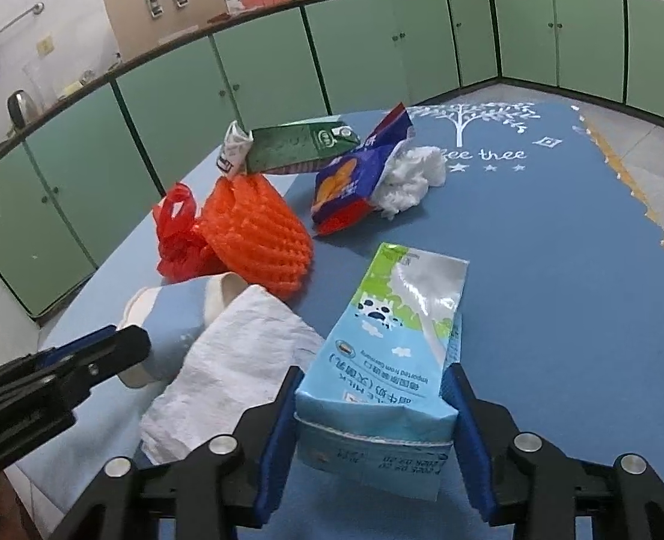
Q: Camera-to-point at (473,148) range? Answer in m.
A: 0.341
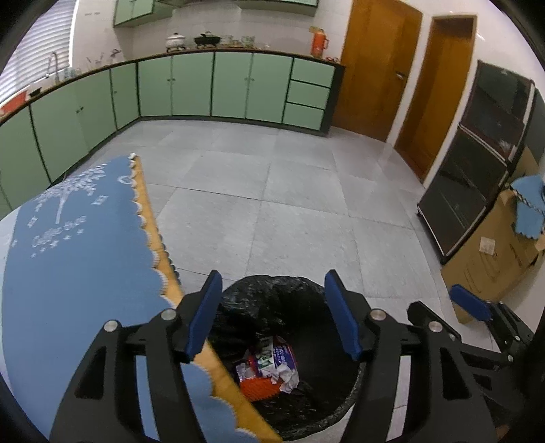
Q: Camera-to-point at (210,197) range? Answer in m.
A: 1.062
